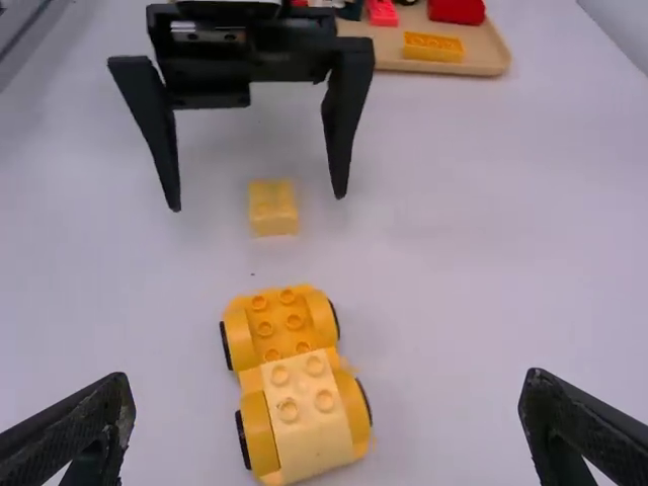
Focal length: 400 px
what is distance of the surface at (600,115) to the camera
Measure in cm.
The camera is separated from the surface at (600,115) by 40.0 centimeters.
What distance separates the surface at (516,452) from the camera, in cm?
The surface at (516,452) appears at a camera distance of 20.3 centimeters.
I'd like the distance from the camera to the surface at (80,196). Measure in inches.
The distance between the lens and the surface at (80,196) is 11.0 inches.
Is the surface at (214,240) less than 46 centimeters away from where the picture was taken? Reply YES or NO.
YES
